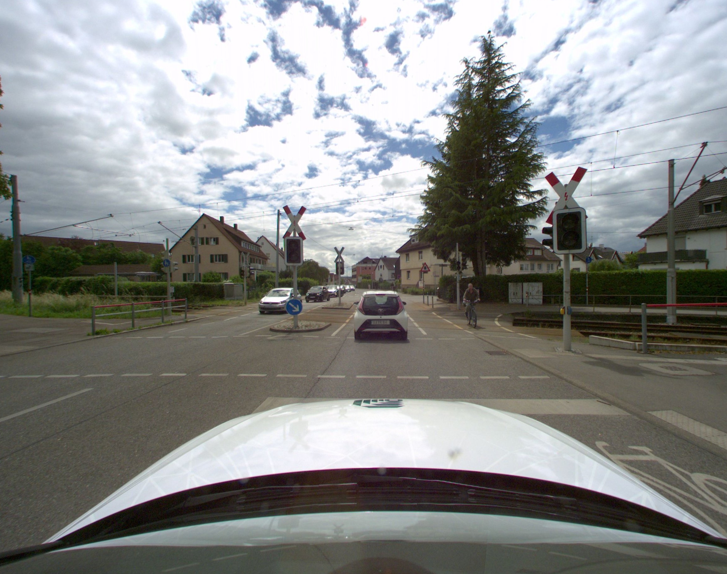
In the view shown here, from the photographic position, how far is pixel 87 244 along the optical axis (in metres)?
65.8

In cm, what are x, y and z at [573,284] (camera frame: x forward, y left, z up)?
(1823, -1293, 19)

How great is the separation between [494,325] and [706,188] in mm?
33094

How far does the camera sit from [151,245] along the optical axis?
73.3 metres

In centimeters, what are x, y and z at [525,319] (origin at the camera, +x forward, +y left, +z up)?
(1444, -787, -153)

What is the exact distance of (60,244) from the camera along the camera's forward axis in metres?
54.8

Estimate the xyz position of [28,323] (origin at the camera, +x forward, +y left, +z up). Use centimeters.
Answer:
(1337, 1415, -152)

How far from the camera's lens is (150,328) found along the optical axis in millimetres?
12378

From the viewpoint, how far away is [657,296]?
16.5 meters

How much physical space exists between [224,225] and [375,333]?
177 ft

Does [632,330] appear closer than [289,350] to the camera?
No

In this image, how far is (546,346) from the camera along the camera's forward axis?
7452 mm

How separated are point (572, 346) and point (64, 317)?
67.6 ft

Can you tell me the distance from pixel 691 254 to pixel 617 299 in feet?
48.0

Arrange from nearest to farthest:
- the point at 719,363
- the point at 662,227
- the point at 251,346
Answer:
the point at 719,363 → the point at 251,346 → the point at 662,227

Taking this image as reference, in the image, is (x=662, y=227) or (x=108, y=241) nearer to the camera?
(x=662, y=227)

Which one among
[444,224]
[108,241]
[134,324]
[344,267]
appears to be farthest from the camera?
[108,241]

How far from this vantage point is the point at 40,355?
301 inches

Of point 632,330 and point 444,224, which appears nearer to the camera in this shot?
point 632,330

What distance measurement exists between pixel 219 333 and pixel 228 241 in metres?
42.0

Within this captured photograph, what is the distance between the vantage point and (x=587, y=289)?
17.9 metres

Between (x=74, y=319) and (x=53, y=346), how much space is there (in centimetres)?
760

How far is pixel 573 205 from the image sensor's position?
6.72 meters
